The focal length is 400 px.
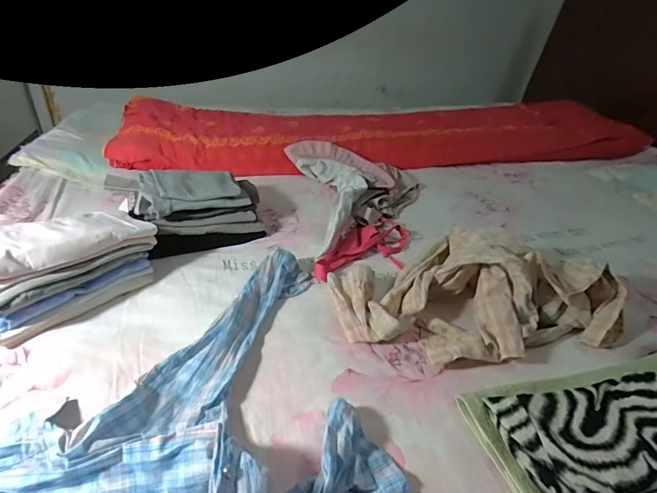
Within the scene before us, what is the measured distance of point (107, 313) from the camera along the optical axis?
62.0 centimetres

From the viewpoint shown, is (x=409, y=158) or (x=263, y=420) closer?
(x=263, y=420)

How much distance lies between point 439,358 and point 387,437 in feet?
0.463

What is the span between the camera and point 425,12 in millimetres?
1863

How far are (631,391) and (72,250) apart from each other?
805 mm

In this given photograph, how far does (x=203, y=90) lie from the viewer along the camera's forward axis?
2045 mm

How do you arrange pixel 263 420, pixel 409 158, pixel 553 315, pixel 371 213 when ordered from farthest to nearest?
pixel 409 158, pixel 371 213, pixel 553 315, pixel 263 420

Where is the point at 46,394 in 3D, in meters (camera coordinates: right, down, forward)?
(-0.347, 0.182, 0.477)

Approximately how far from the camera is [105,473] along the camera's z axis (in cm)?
39.5

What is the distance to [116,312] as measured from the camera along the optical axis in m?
0.623

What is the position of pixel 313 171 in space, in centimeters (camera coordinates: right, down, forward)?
(-4.5, -21.2, 114.3)

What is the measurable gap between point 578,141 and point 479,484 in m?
1.190

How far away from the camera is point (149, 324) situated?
0.612m

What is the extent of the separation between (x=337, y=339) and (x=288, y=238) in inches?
12.41

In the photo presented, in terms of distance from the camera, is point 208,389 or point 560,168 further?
point 560,168

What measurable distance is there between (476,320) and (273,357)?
332 millimetres

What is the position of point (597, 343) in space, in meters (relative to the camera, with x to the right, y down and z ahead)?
(0.420, 0.151, 0.653)

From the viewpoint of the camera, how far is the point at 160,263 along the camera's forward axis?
2.486ft

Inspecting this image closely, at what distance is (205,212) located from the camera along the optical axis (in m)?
0.815

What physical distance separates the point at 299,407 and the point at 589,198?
125.3 cm

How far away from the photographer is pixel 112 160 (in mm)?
1016

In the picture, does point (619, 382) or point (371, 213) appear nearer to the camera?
point (619, 382)

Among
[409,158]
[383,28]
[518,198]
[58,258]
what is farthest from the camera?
[383,28]
